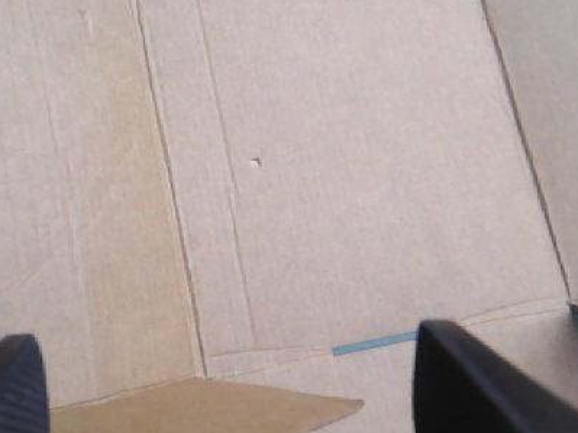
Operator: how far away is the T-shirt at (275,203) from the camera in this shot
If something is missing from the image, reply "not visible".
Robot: not visible
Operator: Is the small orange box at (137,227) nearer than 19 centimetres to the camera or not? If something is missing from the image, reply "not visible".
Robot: not visible
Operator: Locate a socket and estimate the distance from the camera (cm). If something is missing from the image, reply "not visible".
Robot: not visible
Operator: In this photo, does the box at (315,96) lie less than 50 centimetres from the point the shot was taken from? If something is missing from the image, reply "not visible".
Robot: Yes
